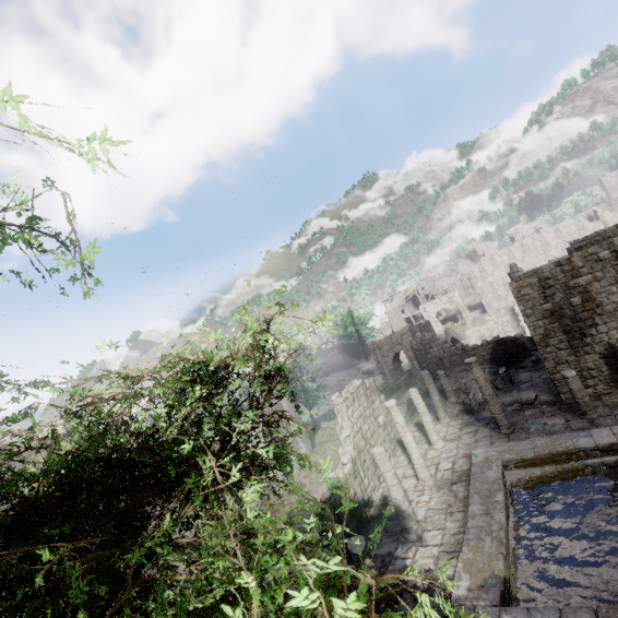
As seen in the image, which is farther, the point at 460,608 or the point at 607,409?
the point at 607,409

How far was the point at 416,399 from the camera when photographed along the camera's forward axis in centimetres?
1961

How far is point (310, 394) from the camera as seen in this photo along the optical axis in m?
38.7

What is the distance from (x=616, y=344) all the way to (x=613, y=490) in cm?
863

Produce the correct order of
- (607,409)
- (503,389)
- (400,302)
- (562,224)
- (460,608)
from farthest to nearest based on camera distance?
(400,302) → (562,224) → (503,389) → (607,409) → (460,608)

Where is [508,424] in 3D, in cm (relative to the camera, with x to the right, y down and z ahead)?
(982, 570, 1781)

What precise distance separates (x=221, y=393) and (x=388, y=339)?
1586 inches

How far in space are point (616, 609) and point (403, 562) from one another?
6.01 meters

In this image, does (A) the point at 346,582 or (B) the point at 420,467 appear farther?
(B) the point at 420,467

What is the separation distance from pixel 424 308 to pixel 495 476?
5827cm

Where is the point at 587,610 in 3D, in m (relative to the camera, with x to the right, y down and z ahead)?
(6.17, 6.69, 8.13)

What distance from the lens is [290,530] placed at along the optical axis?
1.01m

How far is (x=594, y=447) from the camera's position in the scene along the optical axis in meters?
13.7

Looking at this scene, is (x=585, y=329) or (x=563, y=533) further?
(x=585, y=329)

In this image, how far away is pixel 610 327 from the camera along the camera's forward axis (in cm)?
1772

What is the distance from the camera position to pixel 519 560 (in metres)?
10.9

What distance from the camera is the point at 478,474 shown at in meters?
15.0

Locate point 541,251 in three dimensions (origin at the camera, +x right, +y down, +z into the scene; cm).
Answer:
(3850, -952, 5972)

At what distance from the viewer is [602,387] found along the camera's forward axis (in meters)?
18.3

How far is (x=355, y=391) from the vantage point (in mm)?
19659

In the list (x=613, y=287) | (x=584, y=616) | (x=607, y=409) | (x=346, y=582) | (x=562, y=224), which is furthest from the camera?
(x=562, y=224)

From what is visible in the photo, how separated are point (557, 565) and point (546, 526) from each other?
1657 millimetres

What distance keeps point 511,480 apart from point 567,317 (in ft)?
29.6
